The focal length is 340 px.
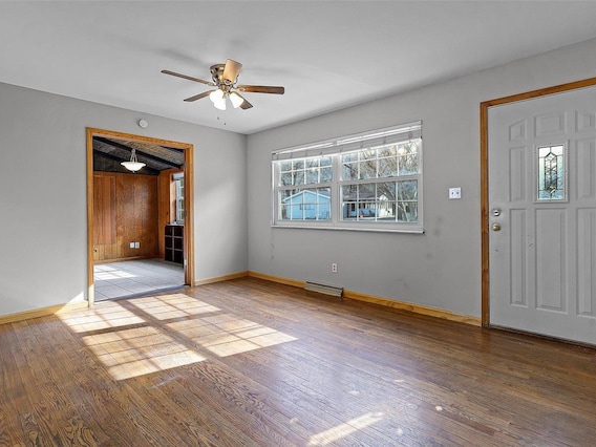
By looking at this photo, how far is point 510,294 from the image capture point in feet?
10.2

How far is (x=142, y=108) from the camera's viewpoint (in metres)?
4.43

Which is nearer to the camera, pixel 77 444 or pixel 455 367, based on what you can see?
pixel 77 444

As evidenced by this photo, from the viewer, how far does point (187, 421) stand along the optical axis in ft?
6.00

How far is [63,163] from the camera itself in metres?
3.94

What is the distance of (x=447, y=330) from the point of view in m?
3.19

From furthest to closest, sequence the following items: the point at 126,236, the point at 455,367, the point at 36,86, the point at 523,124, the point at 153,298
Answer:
the point at 126,236
the point at 153,298
the point at 36,86
the point at 523,124
the point at 455,367

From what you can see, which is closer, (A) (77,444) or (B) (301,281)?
(A) (77,444)

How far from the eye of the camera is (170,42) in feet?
8.92

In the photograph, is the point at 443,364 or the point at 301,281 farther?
the point at 301,281

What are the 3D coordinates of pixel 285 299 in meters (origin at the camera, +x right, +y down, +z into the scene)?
(-0.15, 0.98, 4.36)

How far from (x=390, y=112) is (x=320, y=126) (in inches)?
43.3

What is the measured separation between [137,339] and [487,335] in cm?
314

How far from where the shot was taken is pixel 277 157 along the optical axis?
5386 millimetres

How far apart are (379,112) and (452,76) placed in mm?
908

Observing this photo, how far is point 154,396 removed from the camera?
209 cm

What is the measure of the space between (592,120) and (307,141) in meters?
3.16

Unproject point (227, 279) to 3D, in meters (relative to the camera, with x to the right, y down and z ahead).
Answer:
(-1.16, 0.92, 5.57)

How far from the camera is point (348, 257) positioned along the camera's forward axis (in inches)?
175

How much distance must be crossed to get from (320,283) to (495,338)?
90.8 inches

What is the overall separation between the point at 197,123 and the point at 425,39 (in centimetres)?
355

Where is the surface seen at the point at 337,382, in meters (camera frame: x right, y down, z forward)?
(0.26, 1.05, 2.23)

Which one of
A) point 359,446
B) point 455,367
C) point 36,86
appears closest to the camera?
point 359,446
